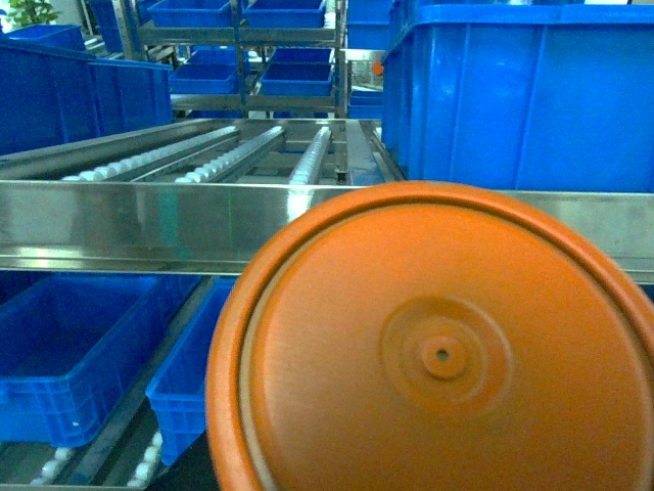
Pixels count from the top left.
Operator: Guess how far the spot at (635, 92) is from the lens.
Robot: around 362 millimeters
Operator: Guess how far the spot at (28, 141) is from the lens.
Robot: around 645 millimeters
Operator: Guess how far the orange cap @ (438, 349) is from the lens.
Robot: around 90 millimeters
Operator: Guess how far the spot at (561, 34) is from the lens.
Robot: around 346 millimeters
Operator: Guess how far the spot at (458, 363) is from the lens.
Robot: around 89 millimeters
Operator: Guess how far the spot at (259, 336) is from the lens.
Robot: around 94 millimeters
